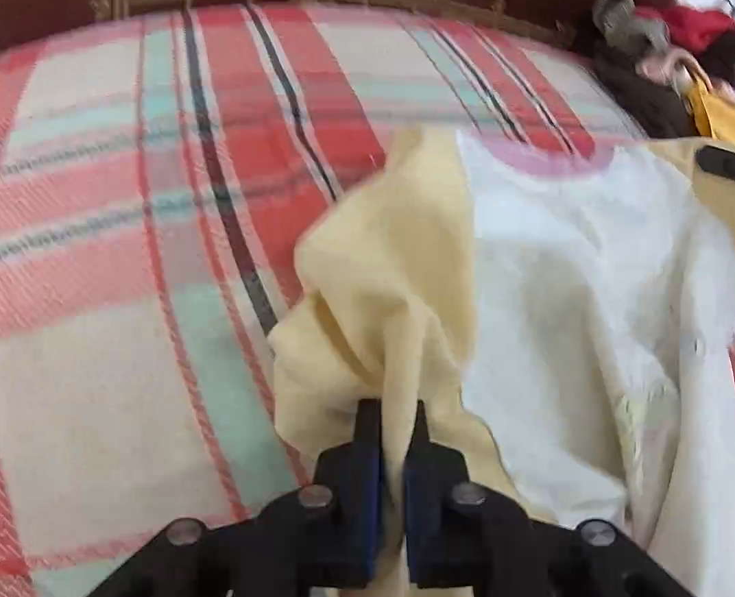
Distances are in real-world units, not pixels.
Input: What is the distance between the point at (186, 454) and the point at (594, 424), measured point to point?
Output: about 16.7 cm
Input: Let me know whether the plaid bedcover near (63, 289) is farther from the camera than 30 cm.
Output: nope
